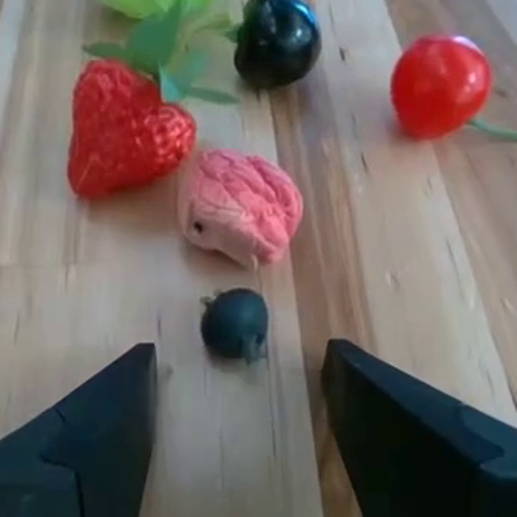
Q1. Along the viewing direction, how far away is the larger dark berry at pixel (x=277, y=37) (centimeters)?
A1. ~13.6 cm

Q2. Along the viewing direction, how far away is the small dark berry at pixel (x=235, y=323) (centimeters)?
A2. ~10.5 cm

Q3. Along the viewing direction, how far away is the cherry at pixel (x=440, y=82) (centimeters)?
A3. ~12.6 cm

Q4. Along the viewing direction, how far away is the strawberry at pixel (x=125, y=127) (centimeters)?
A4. ~11.4 cm

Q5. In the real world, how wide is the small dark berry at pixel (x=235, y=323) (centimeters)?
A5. ~1.4 cm

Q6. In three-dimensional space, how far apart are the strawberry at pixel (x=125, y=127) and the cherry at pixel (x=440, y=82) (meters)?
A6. ~0.080 m

